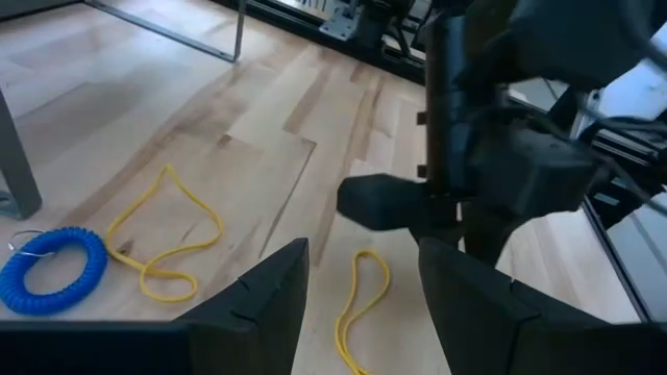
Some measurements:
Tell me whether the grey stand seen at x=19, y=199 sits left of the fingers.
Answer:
Yes
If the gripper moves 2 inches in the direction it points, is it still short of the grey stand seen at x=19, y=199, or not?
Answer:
Yes
